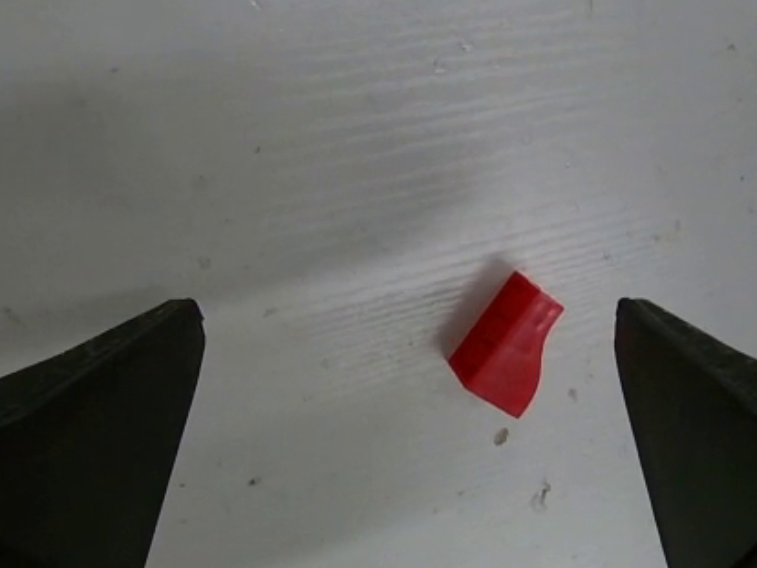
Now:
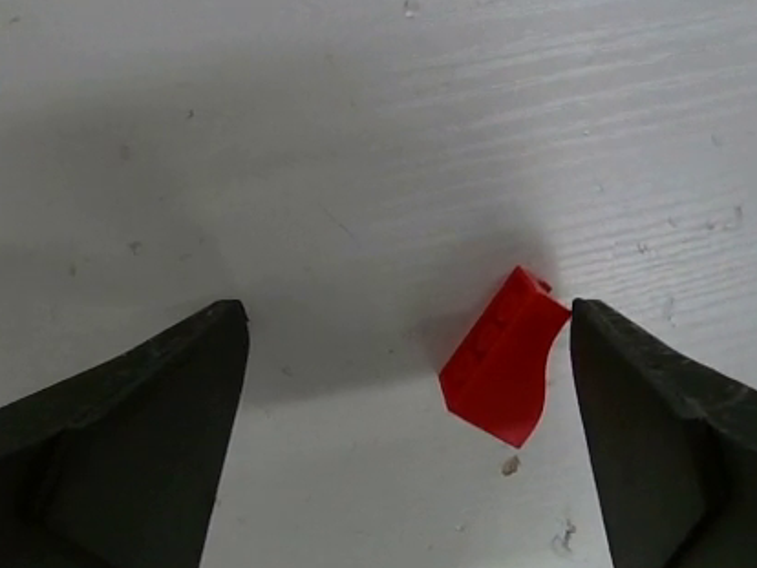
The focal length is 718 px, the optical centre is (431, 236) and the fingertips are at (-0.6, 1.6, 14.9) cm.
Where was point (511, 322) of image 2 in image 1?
[517, 317]
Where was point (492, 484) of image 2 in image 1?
[484, 452]
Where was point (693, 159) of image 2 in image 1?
[643, 184]
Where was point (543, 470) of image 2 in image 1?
[530, 438]
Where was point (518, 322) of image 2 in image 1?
[524, 317]
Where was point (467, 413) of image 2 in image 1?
[478, 392]
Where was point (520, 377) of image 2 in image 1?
[523, 362]
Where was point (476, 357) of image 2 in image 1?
[486, 345]
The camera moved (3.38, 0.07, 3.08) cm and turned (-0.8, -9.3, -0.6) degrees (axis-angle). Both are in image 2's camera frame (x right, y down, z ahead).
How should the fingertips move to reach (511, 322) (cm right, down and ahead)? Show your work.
Same point in image 1: (517, 317)
Lens distortion: small
With the camera's turn undone = (517, 317) rotated by (0.8, 9.3, 0.6) degrees = (638, 311)
Disparity in x = 638 − 511 = 127 px
Pixels from centre = 638 − 431 = 207 px
Depth = (focal length × move right − pixels from centre × move ahead) / disparity = (718 × 3.38 − 207 × 3.08) / 127 = (2426.84 − 637.56) / 127 = 1789.28 / 127 = 14.1 cm
Right of the camera = (x − centre x) × depth / focal length = (511 − 431) × 14.1 / 718 = 1.6 cm
Down from the camera = (y − centre y) × depth / focal length = (322 − 236) × 14.1 / 718 = 1.7 cm
From the fingertips = (right, down, depth) − fingertips = (1.6, 1.7, 14.1) − (-0.6, 1.6, 14.9) = (2.2, 0.1, -0.8) cm
Between the fingers? maybe
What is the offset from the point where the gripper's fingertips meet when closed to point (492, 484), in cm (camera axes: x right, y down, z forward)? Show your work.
Same point in image 1: (484, 452)
Lens distortion: small
With the camera's turn undone = (484, 452) rotated by (0.8, 9.3, 0.6) degrees = (601, 448)
Disparity in x = 601 − 492 = 109 px
Pixels from centre = 601 − 431 = 170 px
Depth = (focal length × move right − pixels from centre × move ahead) / disparity = (718 × 3.38 − 170 × 3.08) / 109 = (2426.84 − 523.6) / 109 = 1903.24 / 109 = 17.5 cm
Right of the camera = (x − centre x) × depth / focal length = (492 − 431) × 17.5 / 718 = 1.5 cm
Down from the camera = (y − centre y) × depth / focal length = (484 − 236) × 17.5 / 718 = 6.0 cm
From the fingertips = (right, down, depth) − fingertips = (1.5, 6.0, 17.5) − (-0.6, 1.6, 14.9) = (2.1, 4.4, 2.6) cm
Between the fingers? no
